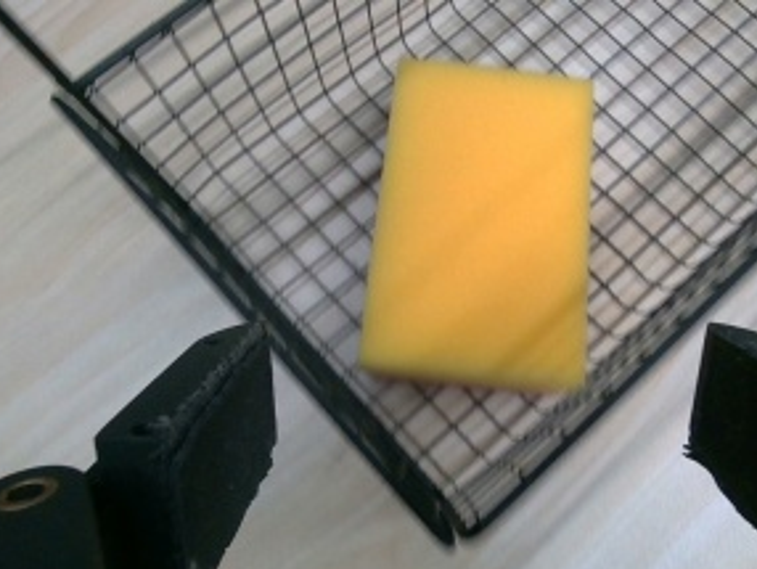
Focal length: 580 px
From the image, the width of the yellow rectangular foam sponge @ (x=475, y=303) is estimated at 2.6in.
